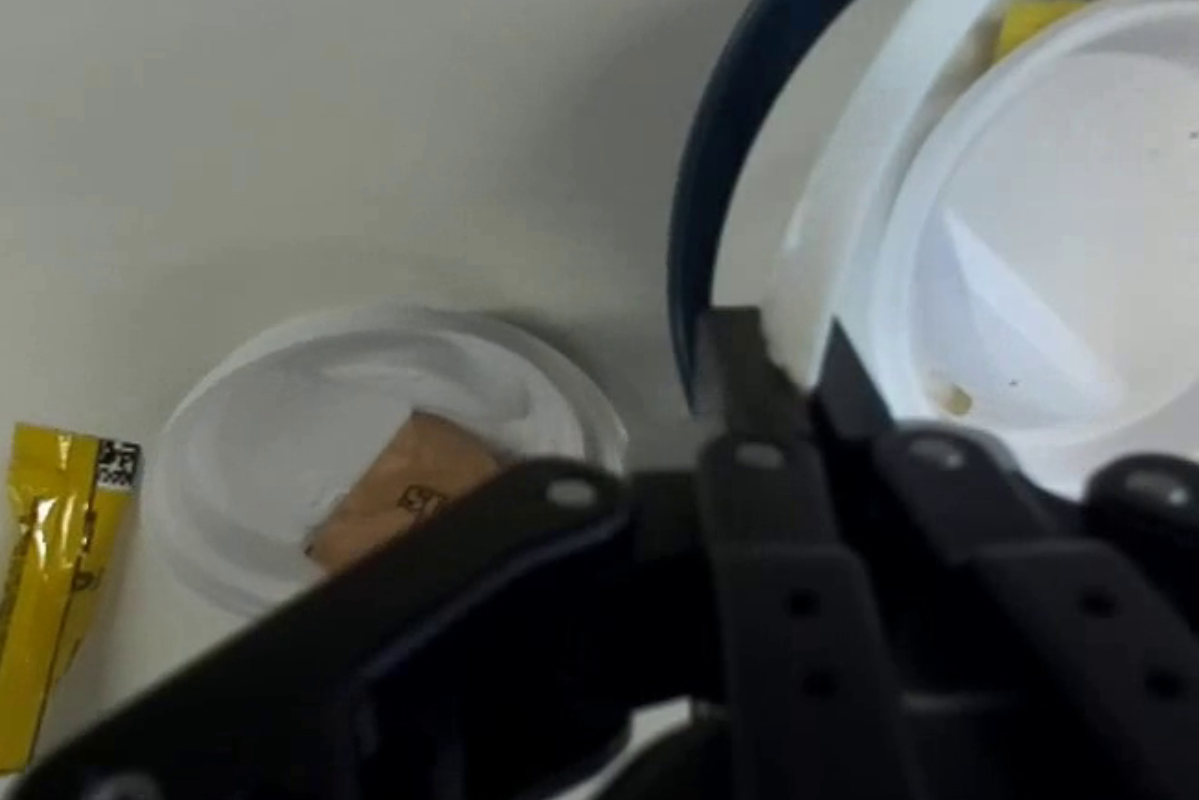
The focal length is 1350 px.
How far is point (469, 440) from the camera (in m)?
0.308
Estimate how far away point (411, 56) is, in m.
0.289
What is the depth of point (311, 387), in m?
0.288
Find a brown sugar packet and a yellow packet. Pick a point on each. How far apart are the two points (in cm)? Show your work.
Brown sugar packet: pixel (431, 466), depth ≈ 30.8 cm
Yellow packet: pixel (72, 471), depth ≈ 32.5 cm
Difference in the image plane ≈ 8.8 cm
Depth difference = 32.5 - 30.8 = 1.7 cm
Total distance = sqrt(difference in the image plane^2 + depth difference^2) = sqrt(8.8^2 + 1.7^2) = 9.0 cm
